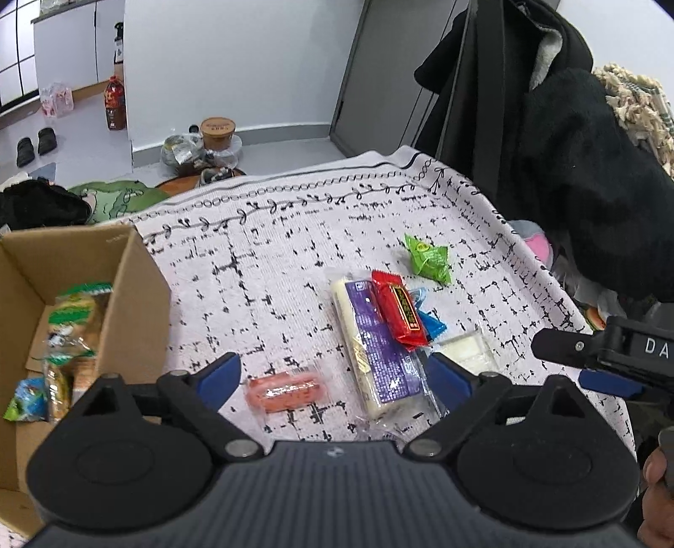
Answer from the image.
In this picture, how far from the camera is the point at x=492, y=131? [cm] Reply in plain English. Roughly 31.1 centimeters.
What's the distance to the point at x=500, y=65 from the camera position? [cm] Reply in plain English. Its depth is about 26.2 centimeters.
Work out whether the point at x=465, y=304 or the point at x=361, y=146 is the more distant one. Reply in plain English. the point at x=361, y=146
